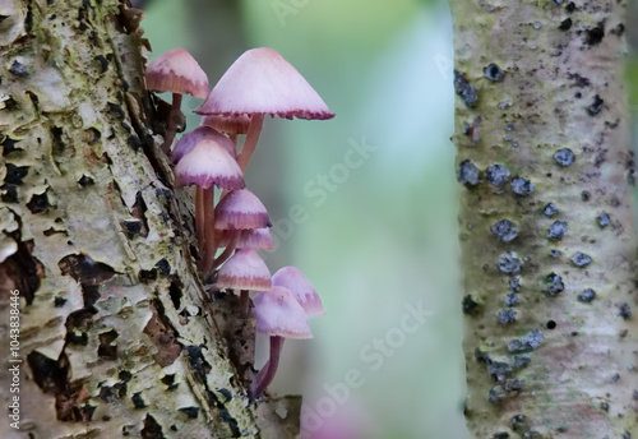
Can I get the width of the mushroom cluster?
1.6 in

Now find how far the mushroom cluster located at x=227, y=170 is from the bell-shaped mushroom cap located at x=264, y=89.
0.8 in

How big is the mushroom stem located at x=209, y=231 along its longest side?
0.9 in

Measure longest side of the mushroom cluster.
3.2 in

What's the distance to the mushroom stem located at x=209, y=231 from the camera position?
9.9 in

